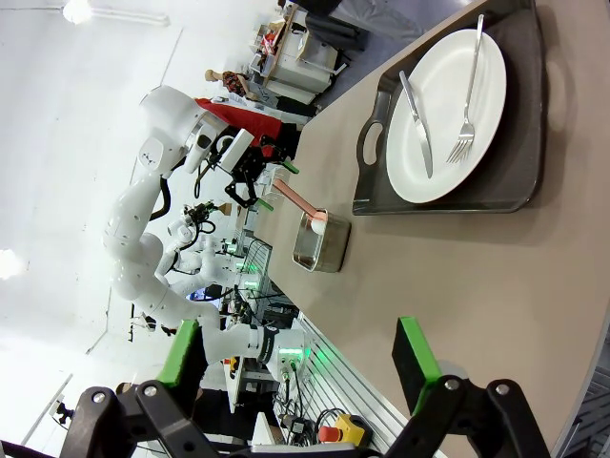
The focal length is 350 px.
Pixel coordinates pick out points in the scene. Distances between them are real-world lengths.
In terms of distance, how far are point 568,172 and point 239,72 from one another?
17.050ft

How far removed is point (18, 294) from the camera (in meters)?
4.051

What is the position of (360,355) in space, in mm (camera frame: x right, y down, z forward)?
(87, 188, 520)

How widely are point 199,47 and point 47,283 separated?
4.261m

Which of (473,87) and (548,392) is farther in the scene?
(473,87)

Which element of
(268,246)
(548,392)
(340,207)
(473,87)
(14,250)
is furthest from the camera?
(14,250)

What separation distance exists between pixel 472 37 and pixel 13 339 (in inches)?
236.90

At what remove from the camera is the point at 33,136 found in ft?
12.502

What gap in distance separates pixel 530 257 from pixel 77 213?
535.3 centimetres

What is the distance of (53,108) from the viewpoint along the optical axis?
3.852 m

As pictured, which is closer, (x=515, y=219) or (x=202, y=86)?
(x=515, y=219)

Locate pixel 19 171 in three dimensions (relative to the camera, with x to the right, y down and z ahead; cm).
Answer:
(-423.7, -95.8, 380.6)

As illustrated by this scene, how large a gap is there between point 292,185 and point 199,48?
171.54 inches

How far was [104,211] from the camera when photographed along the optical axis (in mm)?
4463

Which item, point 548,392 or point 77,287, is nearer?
point 548,392

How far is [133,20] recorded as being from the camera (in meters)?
4.023

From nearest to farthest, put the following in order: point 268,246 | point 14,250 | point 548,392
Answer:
point 548,392 → point 268,246 → point 14,250

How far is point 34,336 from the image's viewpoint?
4.061 meters

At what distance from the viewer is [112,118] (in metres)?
4.218

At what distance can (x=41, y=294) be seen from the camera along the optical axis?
4.220 m

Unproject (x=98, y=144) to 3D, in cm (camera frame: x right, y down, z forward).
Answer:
(-295.7, -130.5, 422.0)

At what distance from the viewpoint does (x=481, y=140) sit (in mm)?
342

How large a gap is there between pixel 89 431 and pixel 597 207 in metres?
0.338
